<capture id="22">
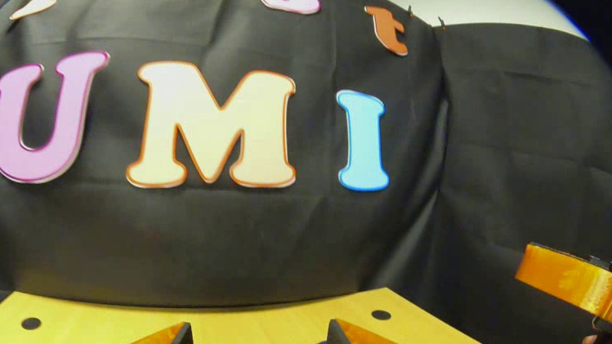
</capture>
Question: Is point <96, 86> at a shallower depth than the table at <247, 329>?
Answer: Yes

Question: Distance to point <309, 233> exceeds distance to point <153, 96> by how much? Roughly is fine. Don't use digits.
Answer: Eighteen centimetres

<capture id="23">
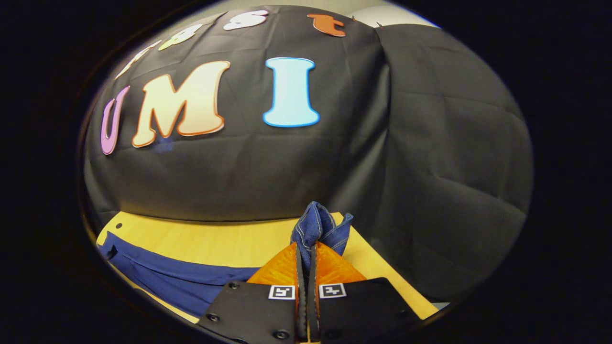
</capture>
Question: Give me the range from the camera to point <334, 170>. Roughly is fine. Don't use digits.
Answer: Fifty-two centimetres

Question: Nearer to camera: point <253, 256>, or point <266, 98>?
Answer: Point <253, 256>

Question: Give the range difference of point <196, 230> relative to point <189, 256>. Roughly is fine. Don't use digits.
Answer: Twelve centimetres

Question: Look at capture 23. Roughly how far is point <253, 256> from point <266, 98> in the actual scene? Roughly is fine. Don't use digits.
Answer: Forty-six centimetres

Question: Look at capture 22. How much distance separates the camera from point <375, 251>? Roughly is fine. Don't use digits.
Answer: Seventy-three centimetres

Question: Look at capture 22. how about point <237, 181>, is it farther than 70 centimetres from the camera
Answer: No

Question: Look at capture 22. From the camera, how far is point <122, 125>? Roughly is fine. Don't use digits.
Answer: Forty-two centimetres

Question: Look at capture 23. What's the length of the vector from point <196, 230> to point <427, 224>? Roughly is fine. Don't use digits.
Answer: Eighty-three centimetres

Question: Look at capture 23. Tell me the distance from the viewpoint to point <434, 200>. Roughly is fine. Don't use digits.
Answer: Forty-two centimetres

